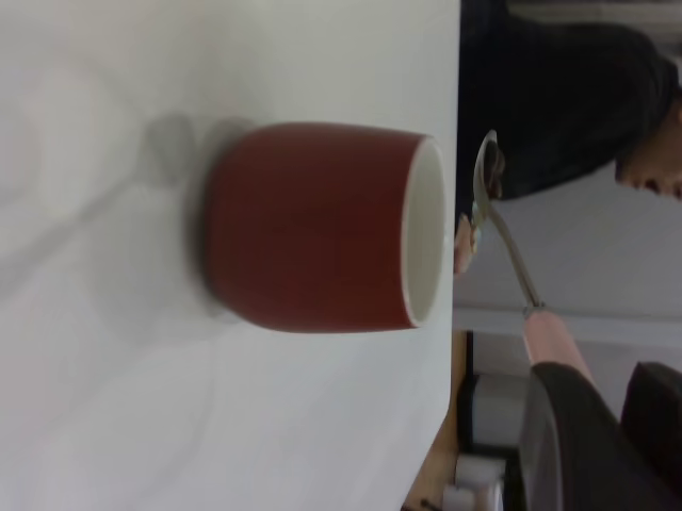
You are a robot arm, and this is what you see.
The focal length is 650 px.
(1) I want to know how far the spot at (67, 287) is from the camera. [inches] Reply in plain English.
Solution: In camera coordinates, the spot at (67, 287) has a depth of 8.1 inches.
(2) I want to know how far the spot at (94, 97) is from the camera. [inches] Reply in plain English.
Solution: In camera coordinates, the spot at (94, 97) has a depth of 8.4 inches.
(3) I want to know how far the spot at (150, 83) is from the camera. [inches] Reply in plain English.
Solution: In camera coordinates, the spot at (150, 83) has a depth of 9.4 inches.
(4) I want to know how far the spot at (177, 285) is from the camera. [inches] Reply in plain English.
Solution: In camera coordinates, the spot at (177, 285) has a depth of 10.3 inches.
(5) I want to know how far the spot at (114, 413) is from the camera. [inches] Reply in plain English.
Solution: In camera coordinates, the spot at (114, 413) has a depth of 9.1 inches.
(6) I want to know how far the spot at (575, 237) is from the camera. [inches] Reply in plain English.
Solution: In camera coordinates, the spot at (575, 237) has a depth of 59.4 inches.
